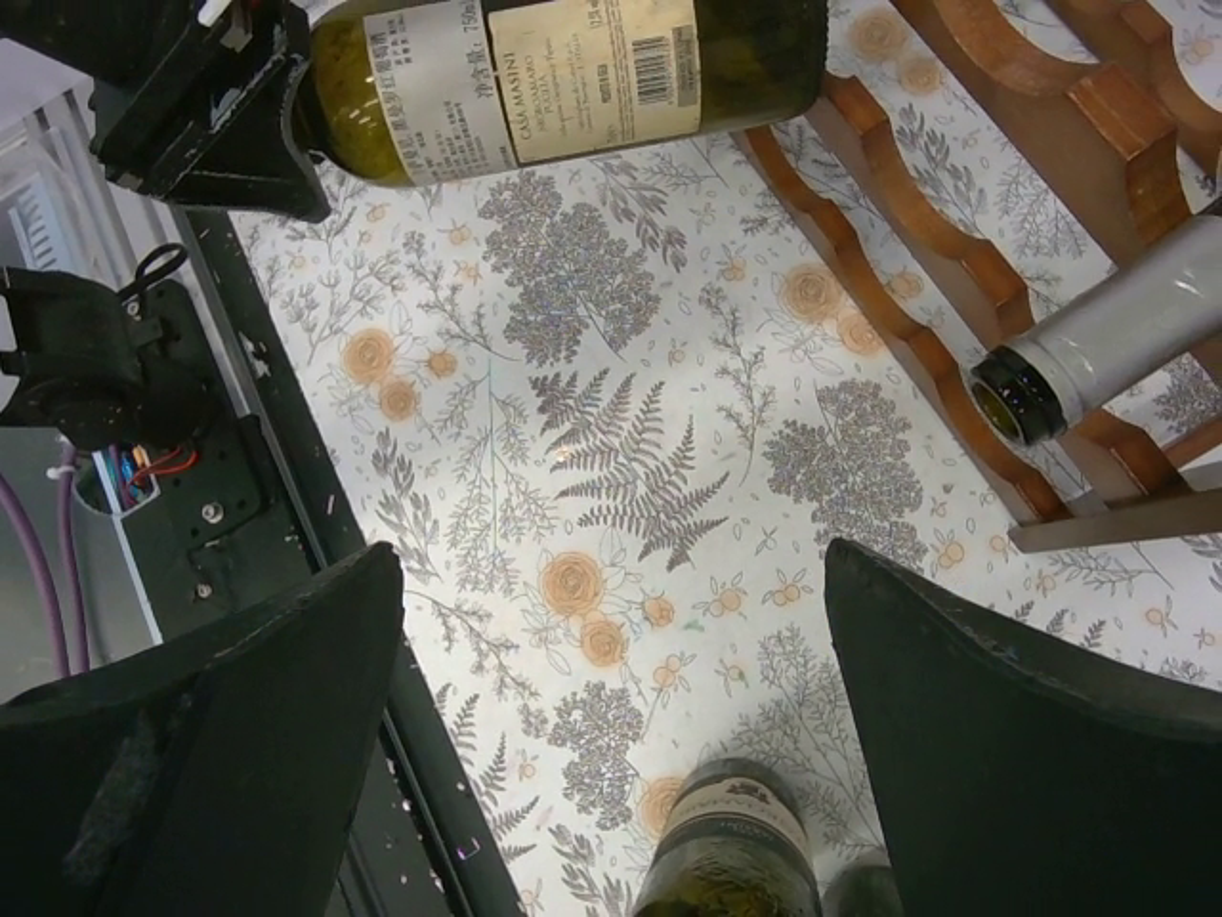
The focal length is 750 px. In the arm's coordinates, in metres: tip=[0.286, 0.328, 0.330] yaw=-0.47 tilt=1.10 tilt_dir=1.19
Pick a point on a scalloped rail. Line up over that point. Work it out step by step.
Scalloped rail: pixel (927, 362)
Spot straight below the gripper: (710, 609)
Gap right in the picture ~ 0.128 m
Gap up in the picture ~ 0.132 m
Picture right, in the arm's axes = (cos(yaw), sin(yaw)) = (cos(-0.47), sin(-0.47)) = (0.892, -0.453)
Picture up, in the arm's axes = (-sin(yaw), cos(yaw)) = (0.453, 0.892)
Move = gap right * picture right + gap up * picture up = 0.128 * (0.892, -0.453) + 0.132 * (0.453, 0.892) = (0.174, 0.060) m
Goal = tip + move = (0.286, 0.328) + (0.174, 0.060) = (0.460, 0.388) m
Distance to move = sqrt(0.174**2 + 0.060**2) = 0.184 m
Already lined up (within 0.02 m)? 0.184 >= 0.02, so no
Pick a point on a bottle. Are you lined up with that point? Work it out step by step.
Bottle: pixel (434, 90)
Spot straight below the gripper: (710, 609)
Gap right in the picture ~ -0.084 m
Gap up in the picture ~ 0.190 m
Picture right, in the arm's axes = (cos(yaw), sin(yaw)) = (cos(-0.47), sin(-0.47)) = (0.892, -0.453)
Picture up, in the arm's axes = (-sin(yaw), cos(yaw)) = (0.453, 0.892)
Move = gap right * picture right + gap up * picture up = -0.084 * (0.892, -0.453) + 0.190 * (0.453, 0.892) = (0.011, 0.208) m
Goal = tip + move = (0.286, 0.328) + (0.011, 0.208) = (0.297, 0.536) m
Distance to move = sqrt(0.011**2 + 0.208**2) = 0.208 m
Lined up (within 0.02 m)? 0.208 >= 0.02, so no
